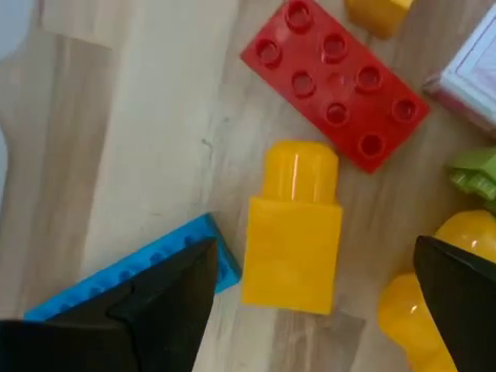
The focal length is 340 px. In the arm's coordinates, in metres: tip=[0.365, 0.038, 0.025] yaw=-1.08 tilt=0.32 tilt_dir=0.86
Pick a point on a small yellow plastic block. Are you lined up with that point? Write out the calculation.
Small yellow plastic block: pixel (293, 231)
Spot straight below the gripper: (323, 248)
Offset right in the picture ≈ -0.009 m
Offset up in the picture ≈ 0.006 m
Picture right, in the arm's axes = (cos(yaw), sin(yaw)) = (cos(-1.08), sin(-1.08)) = (0.471, -0.882)
Picture up, in the arm's axes = (-sin(yaw), cos(yaw)) = (0.882, 0.471)
Move = offset right × picture right + offset up × picture up = -0.009 × (0.471, -0.882) + 0.006 × (0.882, 0.471) = (0.001, 0.011) m
New position = tip + move = (0.365, 0.038) + (0.001, 0.011) = (0.366, 0.049) m
Distance to move = √(0.001² + 0.011²) = 0.011 m
Lined up (within 0.02 m)? 0.011 < 0.02, so yes
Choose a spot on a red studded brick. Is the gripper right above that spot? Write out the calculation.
Red studded brick: pixel (336, 81)
Spot straight below the gripper: (323, 248)
Offset right in the picture ≈ 0.004 m
Offset up in the picture ≈ 0.057 m
Picture right, in the arm's axes = (cos(yaw), sin(yaw)) = (cos(-1.08), sin(-1.08)) = (0.471, -0.882)
Picture up, in the arm's axes = (-sin(yaw), cos(yaw)) = (0.882, 0.471)
Move = offset right × picture right + offset up × picture up = 0.004 × (0.471, -0.882) + 0.057 × (0.882, 0.471) = (0.052, 0.023) m
New position = tip + move = (0.365, 0.038) + (0.052, 0.023) = (0.417, 0.061) m
Distance to move = √(0.052² + 0.023²) = 0.057 m
Lined up (within 0.02 m)? 0.057 ≥ 0.02, so no
